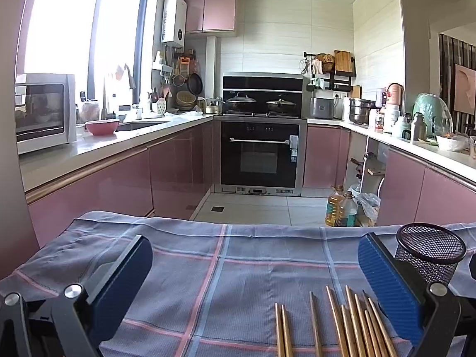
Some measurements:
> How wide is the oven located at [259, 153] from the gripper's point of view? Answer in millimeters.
Probably around 870 mm.
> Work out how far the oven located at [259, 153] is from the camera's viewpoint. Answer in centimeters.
Depth: 248.4 cm.
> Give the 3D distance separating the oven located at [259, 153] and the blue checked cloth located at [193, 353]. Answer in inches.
It comes to 91.3 in.
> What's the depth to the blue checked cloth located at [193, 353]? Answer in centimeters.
It's 18.5 cm away.
